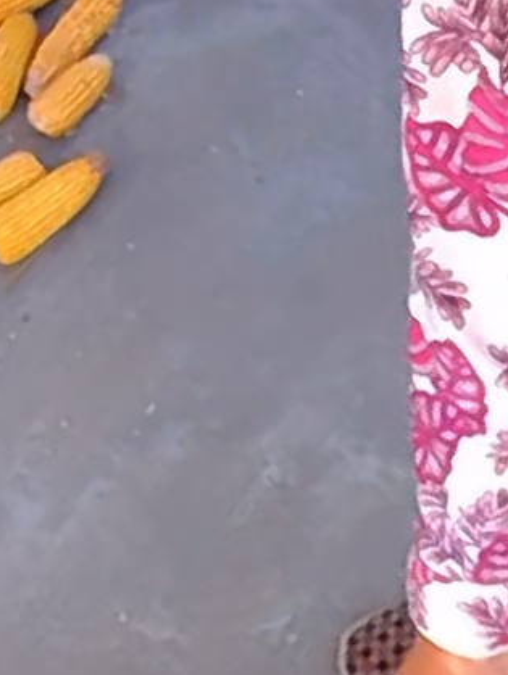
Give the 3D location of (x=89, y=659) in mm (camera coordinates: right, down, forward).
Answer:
(-162, 313, 1169)

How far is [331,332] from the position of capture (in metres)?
1.31

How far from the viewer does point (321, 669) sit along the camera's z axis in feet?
3.83

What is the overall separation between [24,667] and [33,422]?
26.0 centimetres

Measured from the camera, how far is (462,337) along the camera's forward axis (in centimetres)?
43.1

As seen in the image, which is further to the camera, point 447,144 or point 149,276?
point 149,276

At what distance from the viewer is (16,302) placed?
134.7 centimetres

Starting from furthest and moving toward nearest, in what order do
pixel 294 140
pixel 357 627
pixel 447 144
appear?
pixel 294 140 → pixel 357 627 → pixel 447 144

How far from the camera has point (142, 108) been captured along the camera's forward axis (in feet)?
4.88

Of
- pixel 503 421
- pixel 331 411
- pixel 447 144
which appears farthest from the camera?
pixel 331 411

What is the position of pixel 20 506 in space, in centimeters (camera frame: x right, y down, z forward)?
(-24.7, 17.8, 124.2)

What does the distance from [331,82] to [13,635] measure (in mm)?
754

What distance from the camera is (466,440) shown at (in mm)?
461

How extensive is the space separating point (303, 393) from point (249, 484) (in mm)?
116

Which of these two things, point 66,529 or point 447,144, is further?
point 66,529

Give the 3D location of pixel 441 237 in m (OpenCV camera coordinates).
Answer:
(0.065, -0.035, 0.416)

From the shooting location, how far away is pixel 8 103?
4.799 ft

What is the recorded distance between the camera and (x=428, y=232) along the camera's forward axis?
41.6 centimetres

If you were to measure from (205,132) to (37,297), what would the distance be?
301 mm

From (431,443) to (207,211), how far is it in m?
0.95

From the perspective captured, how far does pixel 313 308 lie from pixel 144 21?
512 millimetres

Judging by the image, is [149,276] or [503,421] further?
[149,276]

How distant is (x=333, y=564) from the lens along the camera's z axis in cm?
121.8
